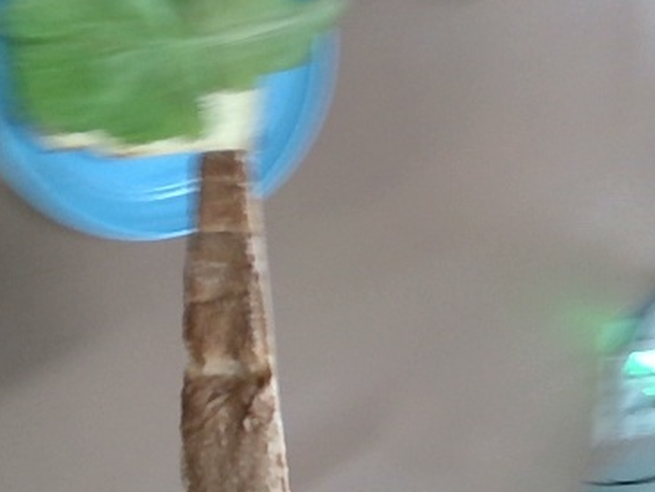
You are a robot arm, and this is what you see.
how far away is the spot at [309, 390] from the held slice @ [232, 367]
Give it in millimeters. 435 mm
How distant is the spot at [417, 327] from the plate @ [76, 194] in millimeters? 332 mm
Depth-wise, the held slice @ [232, 367] or the plate @ [76, 194]: which comes first? the held slice
Give me the range from the camera to the spot at [9, 193]. Give it in millimeters. 370 mm
what depth is the spot at [85, 60] at
Give it in millimeters. 346 mm
Quick one: the spot at [288, 243] nearer the lens than the spot at [650, 297]? Write 1 for yes and 0 for no. 1
I'm trying to figure out if the spot at [92, 491] or the spot at [417, 327] is closer to the camera. Which? the spot at [92, 491]
